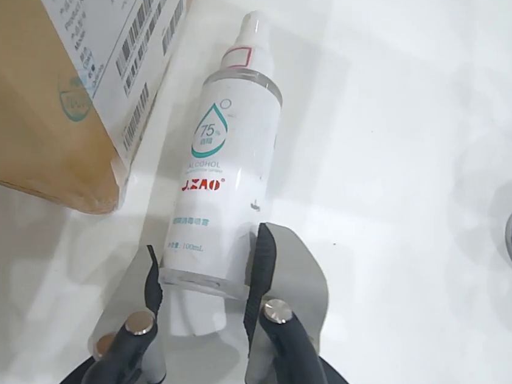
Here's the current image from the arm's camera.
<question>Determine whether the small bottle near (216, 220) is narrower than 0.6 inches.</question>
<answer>no</answer>
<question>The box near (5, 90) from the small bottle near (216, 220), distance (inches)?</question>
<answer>2.8 inches</answer>
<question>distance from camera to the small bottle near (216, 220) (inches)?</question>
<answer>4.3 inches</answer>
